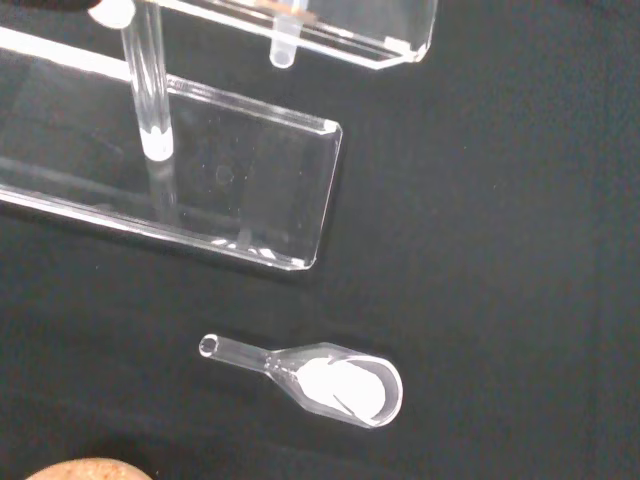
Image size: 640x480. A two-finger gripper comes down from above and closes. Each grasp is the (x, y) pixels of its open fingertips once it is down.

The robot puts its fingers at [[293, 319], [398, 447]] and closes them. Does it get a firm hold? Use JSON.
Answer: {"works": true}

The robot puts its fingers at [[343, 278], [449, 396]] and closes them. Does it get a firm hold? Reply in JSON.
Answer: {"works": false, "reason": "misses"}

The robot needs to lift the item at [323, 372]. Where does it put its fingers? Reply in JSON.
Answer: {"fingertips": [[277, 327], [405, 411]]}

